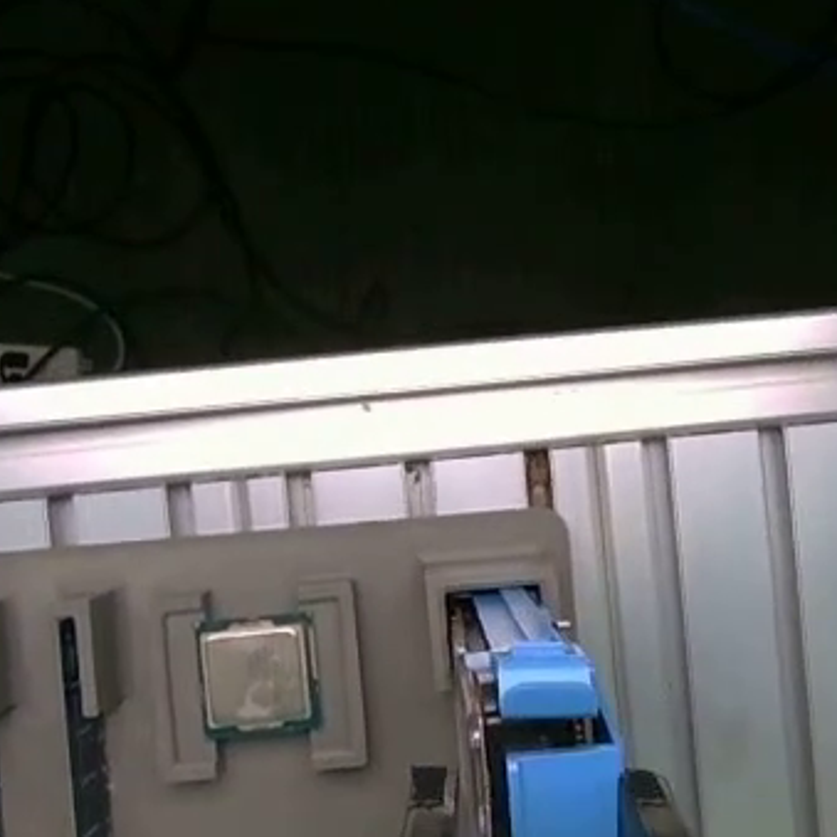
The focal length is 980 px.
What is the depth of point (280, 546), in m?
0.318
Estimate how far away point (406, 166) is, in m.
1.159
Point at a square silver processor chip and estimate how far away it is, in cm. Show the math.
Location: (260, 687)
Edge pixels: (253, 620), (262, 731)
Span in pixels = sqrt((262 - 253)^2 + (731 - 620)^2) = 111 px
Real span ≈ 3.5 cm
Depth = focal length * real span / span in pixels = 980 * 3.5 / 111 = 30.9 cm
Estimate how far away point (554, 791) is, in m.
0.161
